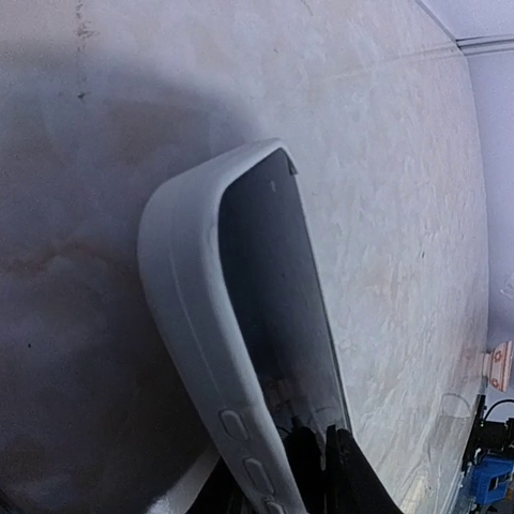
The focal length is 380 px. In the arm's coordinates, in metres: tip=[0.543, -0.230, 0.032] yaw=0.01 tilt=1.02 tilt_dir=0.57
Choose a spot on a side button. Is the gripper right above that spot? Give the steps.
Side button: at (233, 425)
Where the gripper would land: (290, 444)
Gap right in the picture: about -0.034 m
Gap up in the picture: about 0.021 m
Picture right, in the arm's axes = (cos(yaw), sin(yaw)) = (cos(0.01), sin(0.01)) = (1.000, 0.010)
Picture up, in the arm's axes = (-sin(yaw), cos(yaw)) = (-0.010, 1.000)
Move = gap right * picture right + gap up * picture up = -0.034 * (1.000, 0.010) + 0.021 * (-0.010, 1.000) = (-0.034, 0.021) m
Goal = tip + move = (0.543, -0.230) + (-0.034, 0.021) = (0.509, -0.209) m
Distance to move = sqrt((-0.034)^2 + 0.021^2) = 0.040 m
Lined up (within 0.02 m)? 0.040 >= 0.02, so no
